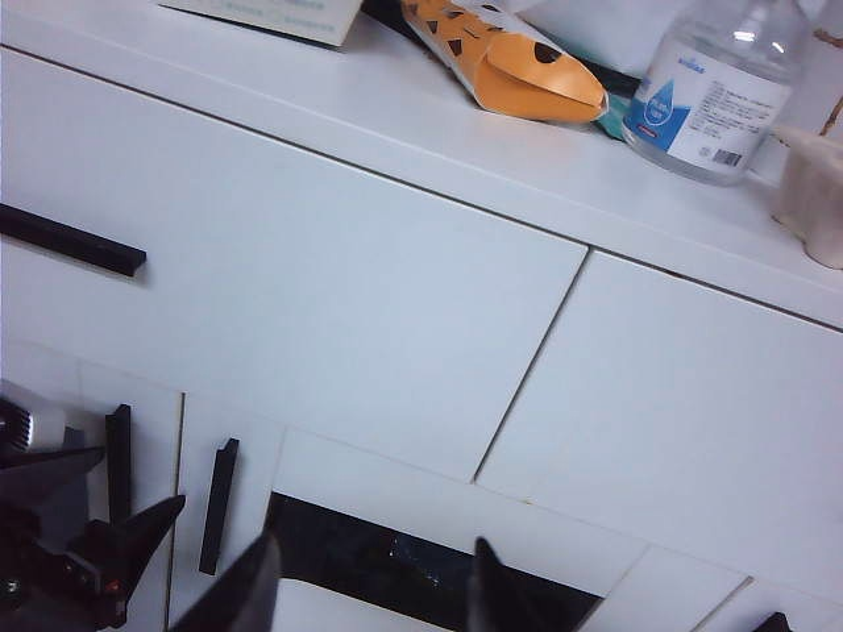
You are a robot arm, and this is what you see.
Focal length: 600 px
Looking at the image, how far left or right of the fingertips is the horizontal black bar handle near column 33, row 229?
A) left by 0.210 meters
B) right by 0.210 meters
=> A) left by 0.210 meters
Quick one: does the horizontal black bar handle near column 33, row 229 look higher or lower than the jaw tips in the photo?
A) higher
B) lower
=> A) higher
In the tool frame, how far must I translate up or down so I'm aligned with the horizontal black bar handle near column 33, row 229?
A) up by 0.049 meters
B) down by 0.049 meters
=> B) down by 0.049 meters
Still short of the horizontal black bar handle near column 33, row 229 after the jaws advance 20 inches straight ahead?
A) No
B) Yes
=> A) No
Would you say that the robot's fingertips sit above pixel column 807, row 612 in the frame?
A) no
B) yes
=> B) yes
